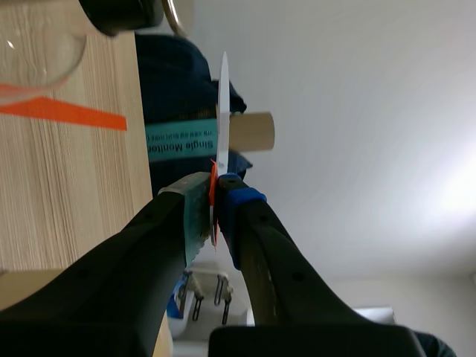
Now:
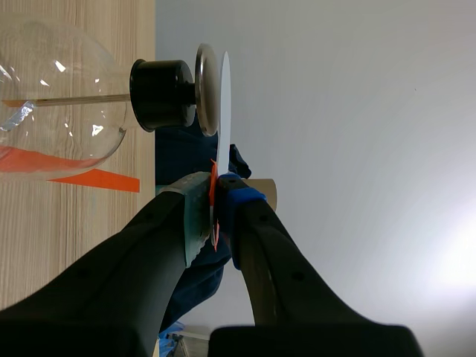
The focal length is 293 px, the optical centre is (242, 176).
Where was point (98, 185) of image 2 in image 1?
[77, 122]
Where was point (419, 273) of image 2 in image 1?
[418, 203]
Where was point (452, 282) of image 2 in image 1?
[450, 209]
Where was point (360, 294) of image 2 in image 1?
[360, 226]
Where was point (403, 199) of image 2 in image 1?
[407, 130]
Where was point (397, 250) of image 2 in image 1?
[398, 181]
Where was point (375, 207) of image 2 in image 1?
[378, 139]
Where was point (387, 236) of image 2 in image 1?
[388, 168]
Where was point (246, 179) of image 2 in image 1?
[242, 113]
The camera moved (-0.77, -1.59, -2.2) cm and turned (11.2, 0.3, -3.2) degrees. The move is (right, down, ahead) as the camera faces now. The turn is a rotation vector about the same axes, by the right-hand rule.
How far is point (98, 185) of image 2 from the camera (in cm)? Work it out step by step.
Match in image 1: (77, 122)
Lens distortion: small
With the camera's turn undone = (77, 122) rotated by (-11.2, -0.3, 3.2) degrees = (80, 171)
Shift in x = 80 - 98 = -18 px
Pixels from centre = 80 - 242 = -162 px
Depth = (focal length * move right - pixels from centre * move ahead) / shift = (293 * (-0.77) - (-162) * (-2.2)) / (-18) = (-225.61 - 356.4) / (-18) = -582.01 / (-18) = 32.3 cm
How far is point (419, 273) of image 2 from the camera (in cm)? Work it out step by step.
Match in image 1: (418, 203)
Lens distortion: small
With the camera's turn undone = (418, 203) rotated by (-11.2, -0.3, 3.2) degrees = (420, 273)
Shift in x = 420 - 419 = 1 px, too small to triangulate
Depth by eye ≈ 143.0 cm
